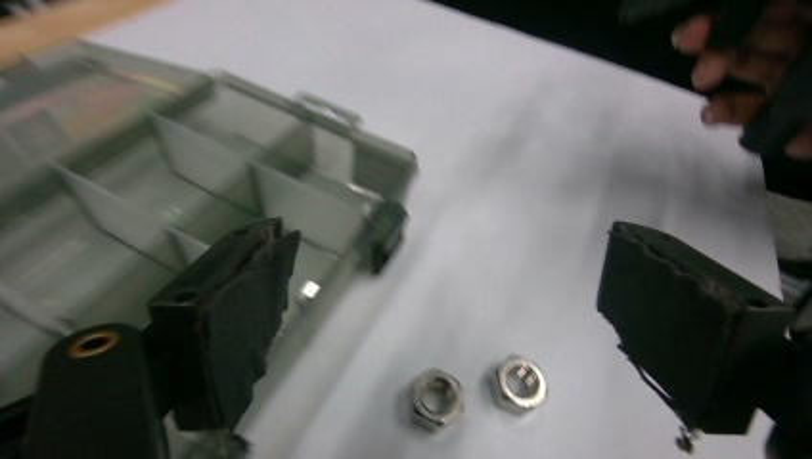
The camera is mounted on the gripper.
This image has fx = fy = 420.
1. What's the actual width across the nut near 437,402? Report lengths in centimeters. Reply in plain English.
Somewhere near 2.0 cm.
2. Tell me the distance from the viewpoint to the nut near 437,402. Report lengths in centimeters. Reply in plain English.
I'd estimate 17.3 cm.
